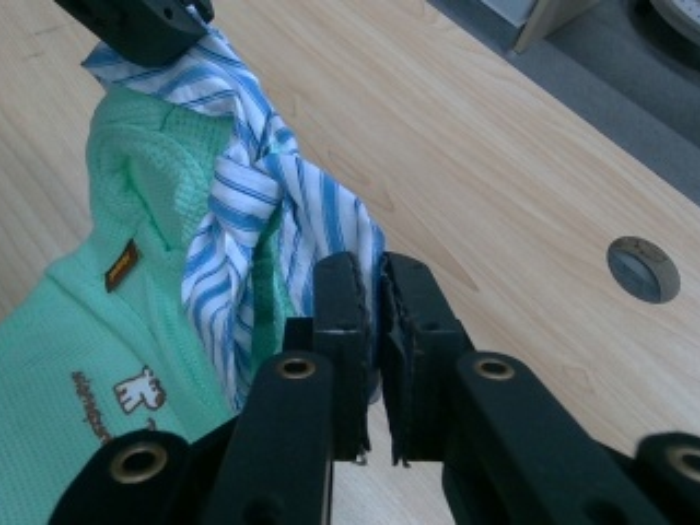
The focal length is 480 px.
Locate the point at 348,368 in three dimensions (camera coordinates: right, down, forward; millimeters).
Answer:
(0, 17, 75)

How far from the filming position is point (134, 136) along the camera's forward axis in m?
0.15

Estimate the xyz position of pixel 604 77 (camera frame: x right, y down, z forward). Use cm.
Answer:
(69.3, -50.4, 132.2)

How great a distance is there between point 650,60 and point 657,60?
0.072 feet

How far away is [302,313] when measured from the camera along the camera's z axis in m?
0.10

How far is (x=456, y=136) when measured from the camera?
0.35 meters

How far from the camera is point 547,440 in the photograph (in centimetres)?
5.6

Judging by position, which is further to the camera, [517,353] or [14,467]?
[517,353]

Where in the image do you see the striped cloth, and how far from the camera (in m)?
(246,197), 0.105 m

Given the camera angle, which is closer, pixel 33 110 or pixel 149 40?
pixel 149 40

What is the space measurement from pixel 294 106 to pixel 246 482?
1.044 ft

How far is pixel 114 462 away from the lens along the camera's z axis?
0.06 metres

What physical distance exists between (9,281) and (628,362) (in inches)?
13.68

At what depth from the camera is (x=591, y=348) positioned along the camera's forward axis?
0.28 meters

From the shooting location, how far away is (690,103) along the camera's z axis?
4.328 feet

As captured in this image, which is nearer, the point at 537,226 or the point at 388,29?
the point at 537,226

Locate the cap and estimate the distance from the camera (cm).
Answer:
(49, 370), 22.2 cm

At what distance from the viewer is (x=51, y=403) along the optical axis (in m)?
0.21

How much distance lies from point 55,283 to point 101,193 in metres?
0.11
